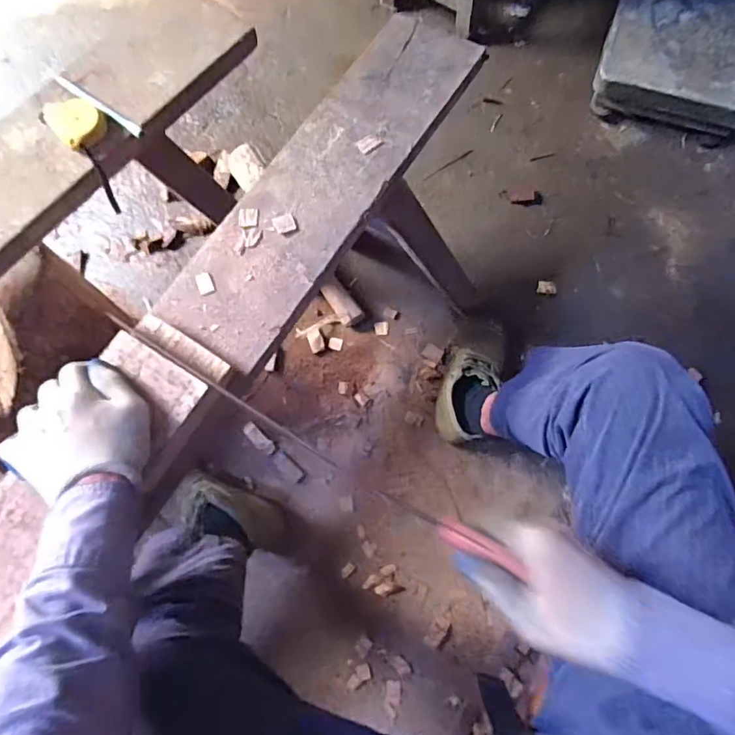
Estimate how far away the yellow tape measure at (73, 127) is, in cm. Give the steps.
Edges: (47, 103), (87, 147)
Real span ≈ 7.1 cm
Span in pixels = √((87 − 47)² + (147 − 103)²) = 59 px
Focal length ≈ 510 px
Depth = focal length × real span ÷ span in pixels = 510 × 7.1 ÷ 59 = 61.4 cm
